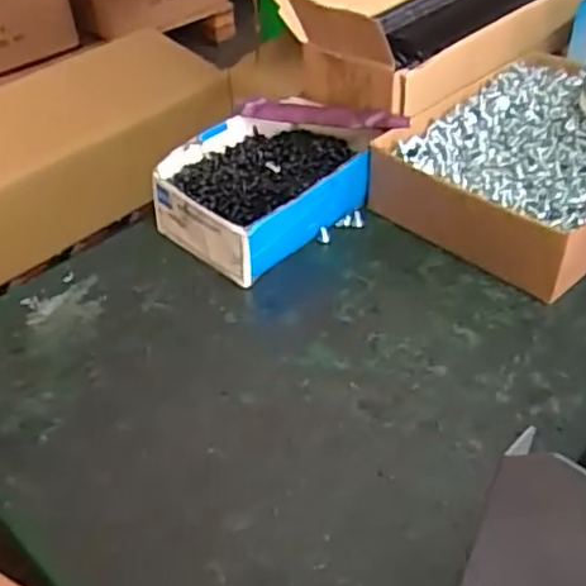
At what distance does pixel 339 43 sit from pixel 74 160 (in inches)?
19.54

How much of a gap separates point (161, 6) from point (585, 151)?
2059 millimetres

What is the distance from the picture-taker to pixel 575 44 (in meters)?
0.60

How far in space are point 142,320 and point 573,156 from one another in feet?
1.10

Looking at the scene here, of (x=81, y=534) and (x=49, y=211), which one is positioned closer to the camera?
(x=81, y=534)

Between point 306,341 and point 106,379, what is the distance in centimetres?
12.5

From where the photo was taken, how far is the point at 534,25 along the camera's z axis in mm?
614

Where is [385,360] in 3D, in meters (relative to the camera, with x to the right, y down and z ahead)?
(0.056, 0.041, 0.442)

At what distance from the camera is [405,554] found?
34.6 cm

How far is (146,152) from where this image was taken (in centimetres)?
95.0

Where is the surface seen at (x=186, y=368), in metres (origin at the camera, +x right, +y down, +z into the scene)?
(-0.065, 0.047, 0.440)

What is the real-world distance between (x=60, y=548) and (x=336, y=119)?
0.36 m

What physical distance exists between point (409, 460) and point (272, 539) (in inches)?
3.40

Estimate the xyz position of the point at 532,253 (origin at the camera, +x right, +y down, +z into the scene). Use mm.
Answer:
(149, -24, 458)

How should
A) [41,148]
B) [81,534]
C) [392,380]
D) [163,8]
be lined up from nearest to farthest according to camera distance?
[81,534]
[392,380]
[41,148]
[163,8]

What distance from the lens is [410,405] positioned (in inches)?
16.34

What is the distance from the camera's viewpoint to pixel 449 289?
48.9cm

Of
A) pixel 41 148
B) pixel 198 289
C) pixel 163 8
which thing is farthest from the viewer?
pixel 163 8

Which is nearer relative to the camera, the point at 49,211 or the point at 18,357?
the point at 18,357

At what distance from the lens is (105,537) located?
1.165 ft

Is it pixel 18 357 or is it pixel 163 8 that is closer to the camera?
pixel 18 357

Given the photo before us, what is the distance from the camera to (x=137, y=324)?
0.47 metres

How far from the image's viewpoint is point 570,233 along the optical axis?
0.44 m
